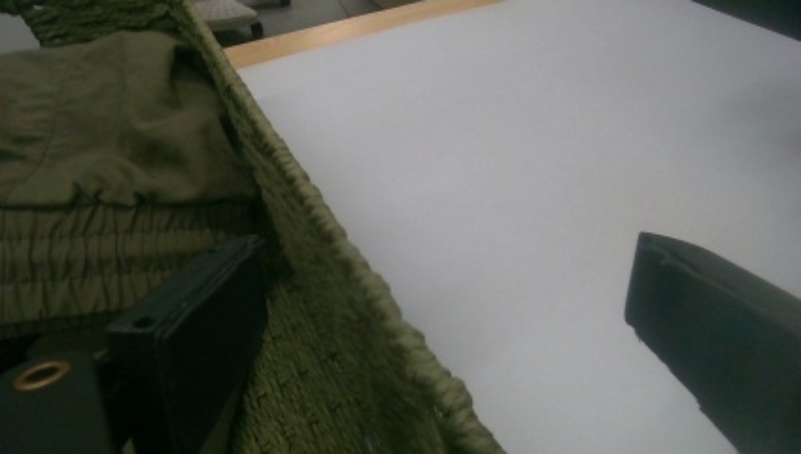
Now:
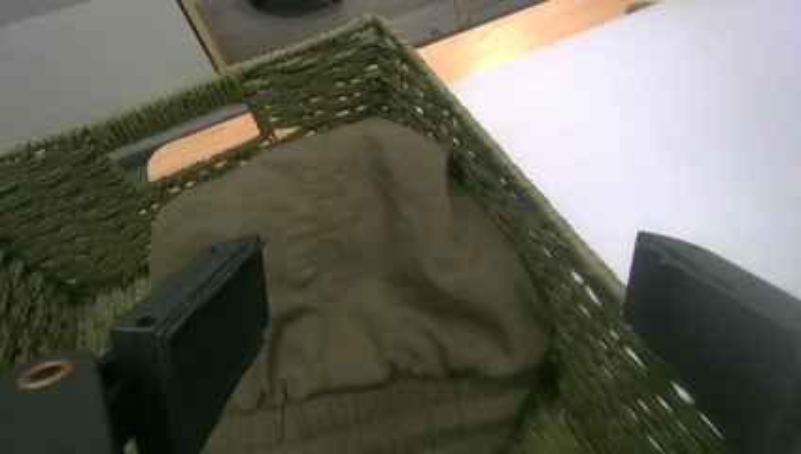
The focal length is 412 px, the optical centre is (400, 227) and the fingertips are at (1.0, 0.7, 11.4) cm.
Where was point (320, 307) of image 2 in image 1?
[36, 159]
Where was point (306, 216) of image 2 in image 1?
[47, 94]
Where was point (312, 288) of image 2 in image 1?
[34, 147]
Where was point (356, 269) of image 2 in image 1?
[92, 141]
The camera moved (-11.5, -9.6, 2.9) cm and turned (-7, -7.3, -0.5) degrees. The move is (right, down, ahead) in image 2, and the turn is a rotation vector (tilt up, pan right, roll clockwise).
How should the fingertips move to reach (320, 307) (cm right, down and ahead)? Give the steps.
In image 1: (36, 159)
Lens distortion: small
Without the rotation = (36, 159) rotated by (7, 7.3, 0.5) degrees = (113, 112)
Shift in x = 113 - 320 = -207 px
Pixels from centre = 113 - 400 = -287 px
Depth = (focal length · move right - pixels from centre · move ahead) / shift = (412 · (-11.5) - (-287) · 2.9) / (-207) = (-4738 - (-832.3)) / (-207) = -3905.7 / (-207) = 18.9 cm
Right of the camera = (x - centre x) · depth / focal length = (320 - 400) · 18.9 / 412 = -3.7 cm
Down from the camera = (y - centre y) · depth / focal length = (307 - 227) · 18.9 / 412 = 3.7 cm
From the fingertips = (right, down, depth) - fingertips = (-3.7, 3.7, 18.9) - (1.0, 0.7, 11.4) = (-4.7, 3.0, 7.5) cm
Between the fingers? no
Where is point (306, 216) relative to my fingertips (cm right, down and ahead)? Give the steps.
In image 1: (47, 94)
Lens distortion: small
Without the rotation = (47, 94) rotated by (7, 7.3, 0.5) degrees = (117, 49)
Shift in x = 117 - 306 = -189 px
Pixels from centre = 117 - 400 = -283 px
Depth = (focal length · move right - pixels from centre · move ahead) / shift = (412 · (-11.5) - (-283) · 2.9) / (-189) = (-4738 - (-820.7)) / (-189) = -3917.3 / (-189) = 20.7 cm
Right of the camera = (x - centre x) · depth / focal length = (306 - 400) · 20.7 / 412 = -4.7 cm
Down from the camera = (y - centre y) · depth / focal length = (216 - 227) · 20.7 / 412 = -0.6 cm
From the fingertips = (right, down, depth) - fingertips = (-4.7, -0.6, 20.7) - (1.0, 0.7, 11.4) = (-5.7, -1.3, 9.3) cm
Between the fingers? no
